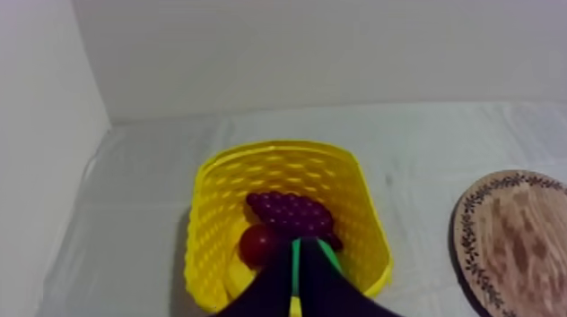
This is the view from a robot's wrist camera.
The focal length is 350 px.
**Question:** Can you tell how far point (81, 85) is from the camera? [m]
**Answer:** 0.566 metres

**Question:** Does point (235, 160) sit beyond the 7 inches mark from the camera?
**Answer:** yes

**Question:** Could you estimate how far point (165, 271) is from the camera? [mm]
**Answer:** 417 millimetres

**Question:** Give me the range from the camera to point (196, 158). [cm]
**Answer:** 58.0 centimetres

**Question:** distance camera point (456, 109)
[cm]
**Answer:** 64.2 centimetres

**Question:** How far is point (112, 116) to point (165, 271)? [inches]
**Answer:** 16.3 inches

